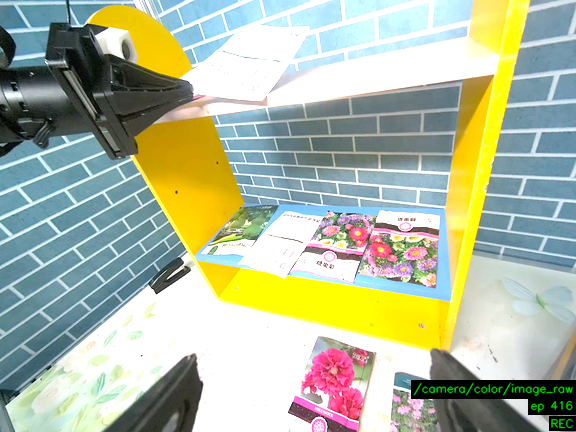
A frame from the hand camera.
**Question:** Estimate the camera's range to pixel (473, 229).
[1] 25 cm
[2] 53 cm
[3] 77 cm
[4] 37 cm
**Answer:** 1

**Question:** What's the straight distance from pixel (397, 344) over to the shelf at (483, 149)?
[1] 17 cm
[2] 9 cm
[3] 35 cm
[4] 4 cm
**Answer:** 3

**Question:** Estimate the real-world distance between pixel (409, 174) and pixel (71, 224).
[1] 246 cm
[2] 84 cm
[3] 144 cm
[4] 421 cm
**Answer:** 2

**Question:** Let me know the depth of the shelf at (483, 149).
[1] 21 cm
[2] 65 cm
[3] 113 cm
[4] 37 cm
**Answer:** 1

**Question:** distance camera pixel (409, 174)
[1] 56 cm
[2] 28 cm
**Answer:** 1

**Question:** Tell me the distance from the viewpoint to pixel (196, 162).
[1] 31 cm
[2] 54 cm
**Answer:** 2

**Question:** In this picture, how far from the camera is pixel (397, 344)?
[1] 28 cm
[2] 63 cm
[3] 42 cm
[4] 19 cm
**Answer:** 3

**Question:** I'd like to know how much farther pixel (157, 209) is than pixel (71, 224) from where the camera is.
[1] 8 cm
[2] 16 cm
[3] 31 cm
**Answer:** 2

